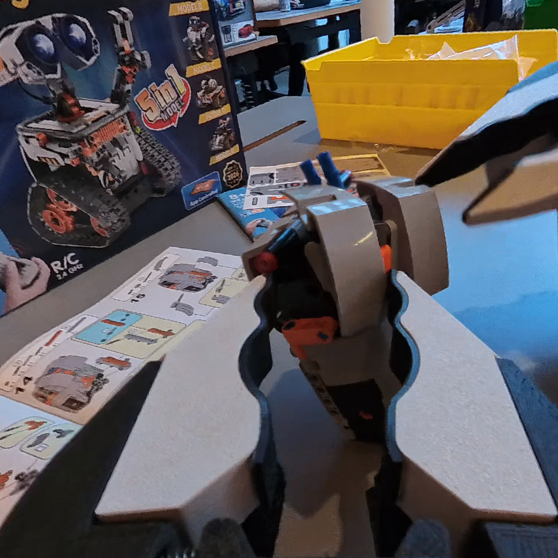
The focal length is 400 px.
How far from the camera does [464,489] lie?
0.06 meters

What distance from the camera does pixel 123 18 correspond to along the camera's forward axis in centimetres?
36.4

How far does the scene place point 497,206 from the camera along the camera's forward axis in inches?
5.30

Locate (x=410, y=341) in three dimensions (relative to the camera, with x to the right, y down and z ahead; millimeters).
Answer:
(33, 16, 94)

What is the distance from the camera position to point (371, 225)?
13.3 centimetres

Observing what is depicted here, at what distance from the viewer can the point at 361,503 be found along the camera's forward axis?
17.1cm

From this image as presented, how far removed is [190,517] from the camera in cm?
6.3

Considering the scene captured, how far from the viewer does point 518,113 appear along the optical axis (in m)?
0.16

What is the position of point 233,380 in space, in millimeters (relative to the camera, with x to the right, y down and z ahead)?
(-9, 23, 88)

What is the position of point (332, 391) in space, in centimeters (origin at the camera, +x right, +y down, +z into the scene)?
(2.3, 4.7, 16.0)

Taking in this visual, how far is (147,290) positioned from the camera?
13.76 inches

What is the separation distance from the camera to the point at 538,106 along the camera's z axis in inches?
6.39
